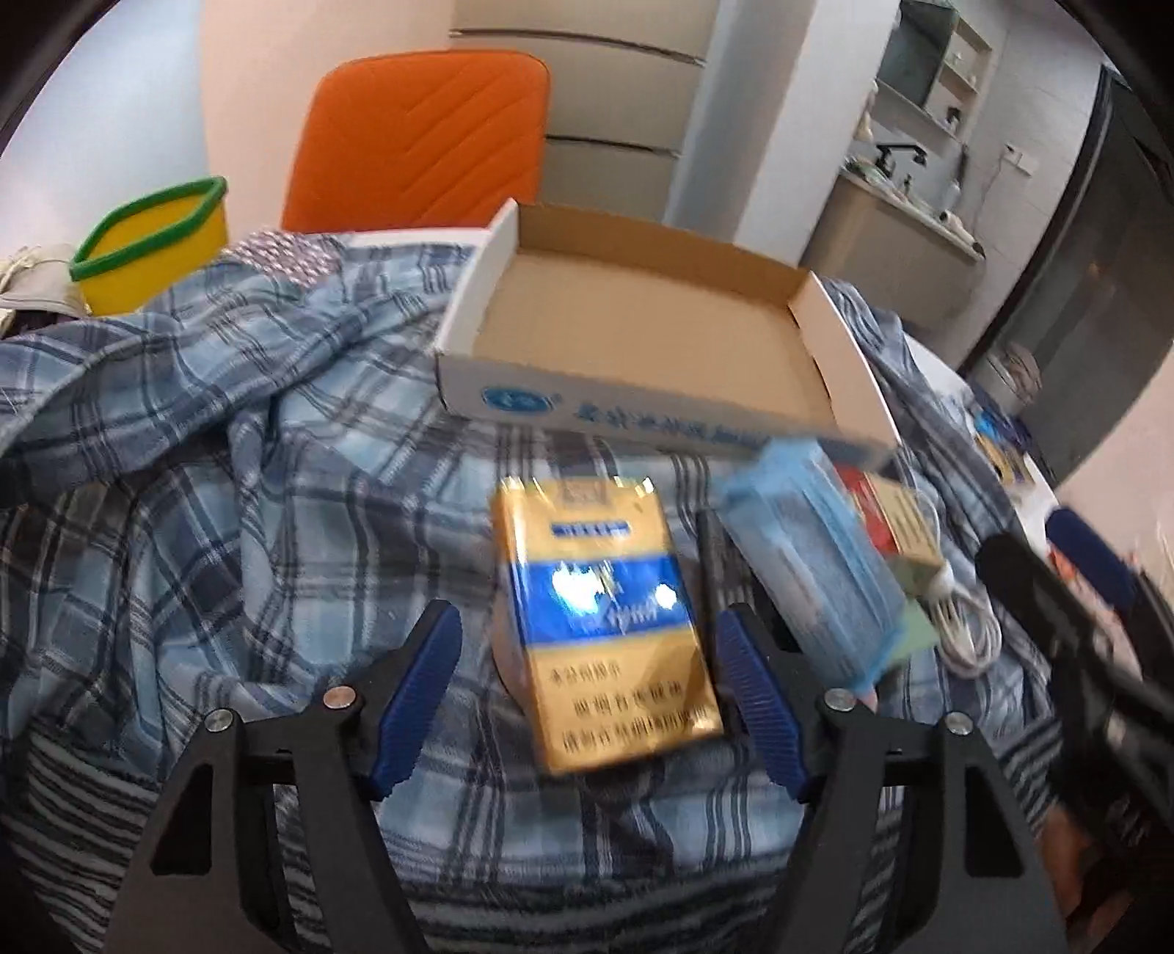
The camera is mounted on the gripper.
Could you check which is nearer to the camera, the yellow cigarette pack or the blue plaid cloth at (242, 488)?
the yellow cigarette pack
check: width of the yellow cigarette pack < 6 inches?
yep
